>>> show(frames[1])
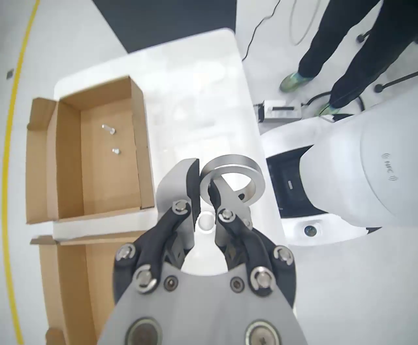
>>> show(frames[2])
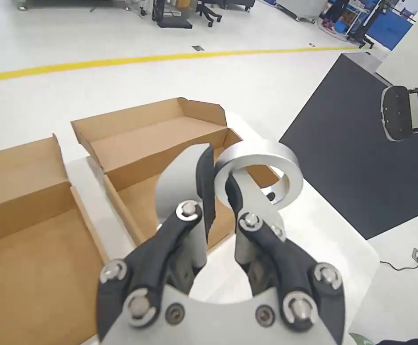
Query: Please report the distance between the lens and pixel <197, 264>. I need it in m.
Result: 0.096
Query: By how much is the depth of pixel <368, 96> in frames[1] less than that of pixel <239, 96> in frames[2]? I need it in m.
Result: 1.113
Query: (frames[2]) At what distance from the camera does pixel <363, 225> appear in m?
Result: 1.095
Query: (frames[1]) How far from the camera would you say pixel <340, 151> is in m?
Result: 0.252
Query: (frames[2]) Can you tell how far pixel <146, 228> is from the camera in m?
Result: 0.410
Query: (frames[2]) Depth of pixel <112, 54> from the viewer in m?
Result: 1.981
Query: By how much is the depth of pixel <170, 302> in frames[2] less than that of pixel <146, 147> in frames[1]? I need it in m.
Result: 0.335
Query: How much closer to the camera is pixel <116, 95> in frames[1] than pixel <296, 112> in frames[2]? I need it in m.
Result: 1.898
